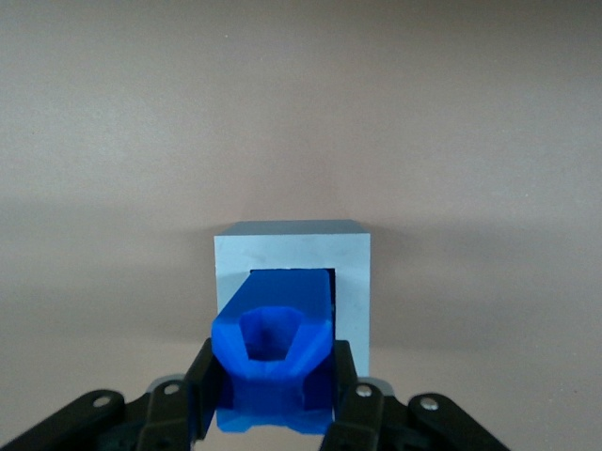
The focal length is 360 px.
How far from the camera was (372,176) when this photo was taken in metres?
0.285

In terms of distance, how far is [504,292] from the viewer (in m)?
0.296

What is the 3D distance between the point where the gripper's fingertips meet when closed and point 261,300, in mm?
23

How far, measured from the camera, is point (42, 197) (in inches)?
11.11

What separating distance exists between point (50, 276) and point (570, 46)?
17.62 inches

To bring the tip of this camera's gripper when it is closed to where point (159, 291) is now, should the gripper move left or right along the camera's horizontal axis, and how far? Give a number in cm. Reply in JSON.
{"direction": "left", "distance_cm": 10.8}

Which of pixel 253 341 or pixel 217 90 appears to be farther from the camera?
pixel 217 90

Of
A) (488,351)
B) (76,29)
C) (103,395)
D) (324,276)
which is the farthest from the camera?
(488,351)

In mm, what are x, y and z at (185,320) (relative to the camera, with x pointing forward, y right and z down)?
(294, -97, 77)

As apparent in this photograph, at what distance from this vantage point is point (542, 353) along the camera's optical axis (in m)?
0.302

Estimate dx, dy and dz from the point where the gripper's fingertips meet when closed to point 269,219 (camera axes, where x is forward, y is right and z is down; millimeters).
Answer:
(133, -19, -59)

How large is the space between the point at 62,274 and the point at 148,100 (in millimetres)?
156

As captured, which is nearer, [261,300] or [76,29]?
[261,300]

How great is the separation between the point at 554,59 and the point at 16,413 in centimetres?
51.9

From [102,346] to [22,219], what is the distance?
120mm

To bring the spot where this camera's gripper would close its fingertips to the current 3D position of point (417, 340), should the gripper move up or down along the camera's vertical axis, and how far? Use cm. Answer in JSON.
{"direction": "down", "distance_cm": 4.2}

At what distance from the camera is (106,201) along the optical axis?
11.16 inches

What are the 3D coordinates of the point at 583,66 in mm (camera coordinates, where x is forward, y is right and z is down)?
(279, 216, -124)

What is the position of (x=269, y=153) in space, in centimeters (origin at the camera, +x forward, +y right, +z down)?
(28.2, -2.8, -5.6)

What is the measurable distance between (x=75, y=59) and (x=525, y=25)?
0.344 meters

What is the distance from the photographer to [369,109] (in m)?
0.280

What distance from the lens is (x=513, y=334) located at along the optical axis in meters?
0.300

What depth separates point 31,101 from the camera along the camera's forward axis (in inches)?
10.81

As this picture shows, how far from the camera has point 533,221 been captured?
0.291 metres

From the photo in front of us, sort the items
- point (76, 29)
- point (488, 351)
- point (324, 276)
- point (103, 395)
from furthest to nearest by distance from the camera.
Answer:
1. point (488, 351)
2. point (76, 29)
3. point (324, 276)
4. point (103, 395)

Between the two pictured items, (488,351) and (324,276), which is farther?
(488,351)

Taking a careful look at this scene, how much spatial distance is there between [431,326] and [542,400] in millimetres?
119
